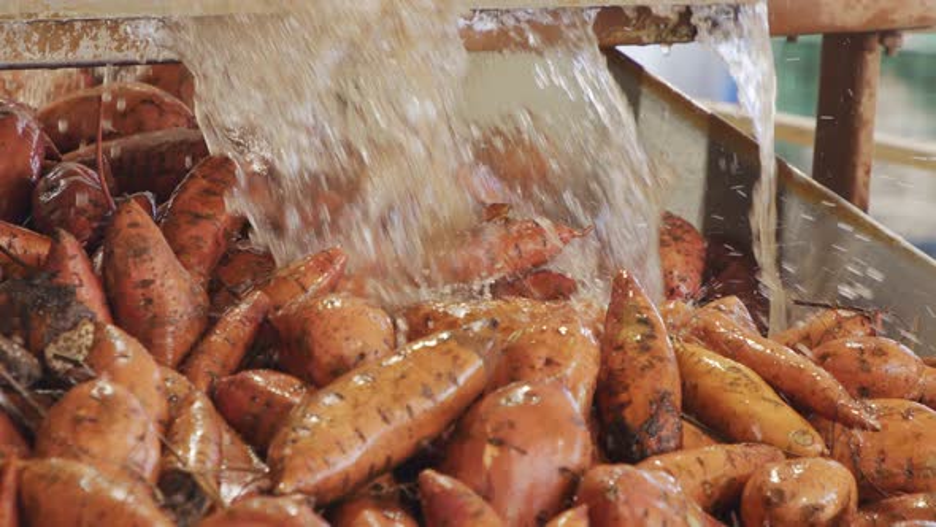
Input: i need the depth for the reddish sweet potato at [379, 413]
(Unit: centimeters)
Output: 119.5cm.
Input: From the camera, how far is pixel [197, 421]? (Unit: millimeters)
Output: 1207mm.
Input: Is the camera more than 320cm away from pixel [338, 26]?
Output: No.
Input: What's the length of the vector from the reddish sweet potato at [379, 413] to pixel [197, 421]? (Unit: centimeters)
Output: 13.3cm.
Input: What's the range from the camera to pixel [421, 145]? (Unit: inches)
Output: 66.3in.
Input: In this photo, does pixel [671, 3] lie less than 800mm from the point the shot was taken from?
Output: No.
